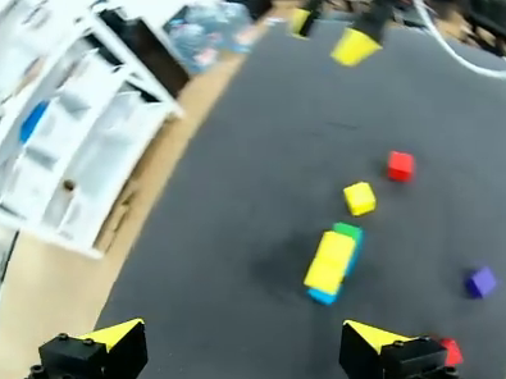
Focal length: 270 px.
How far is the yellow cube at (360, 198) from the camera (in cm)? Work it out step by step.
True size: about 4.2 cm
Opposite edges: (354, 183), (366, 212)
Size in pixels = sqrt((366 - 354)^2 + (212 - 183)^2) = 31 px
Distance = focal length * true size / size in pixels = 270 * 4.2 / 31 = 36.6 cm
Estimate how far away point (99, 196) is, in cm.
150.7
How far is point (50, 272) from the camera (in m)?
1.779
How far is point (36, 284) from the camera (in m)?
1.820
